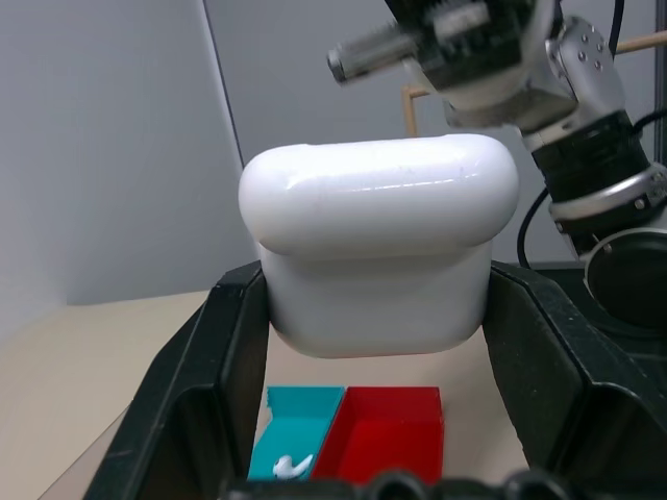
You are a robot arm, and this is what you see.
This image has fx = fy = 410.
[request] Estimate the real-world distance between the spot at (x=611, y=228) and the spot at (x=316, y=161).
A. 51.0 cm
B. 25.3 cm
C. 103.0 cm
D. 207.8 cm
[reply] B
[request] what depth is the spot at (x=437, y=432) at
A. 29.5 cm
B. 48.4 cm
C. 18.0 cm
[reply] A
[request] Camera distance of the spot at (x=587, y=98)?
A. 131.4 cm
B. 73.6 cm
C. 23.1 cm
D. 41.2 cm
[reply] C
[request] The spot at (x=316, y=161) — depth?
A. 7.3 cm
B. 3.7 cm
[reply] A
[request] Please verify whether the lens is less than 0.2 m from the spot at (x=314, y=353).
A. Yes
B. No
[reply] A
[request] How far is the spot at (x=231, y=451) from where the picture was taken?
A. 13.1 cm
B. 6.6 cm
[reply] B
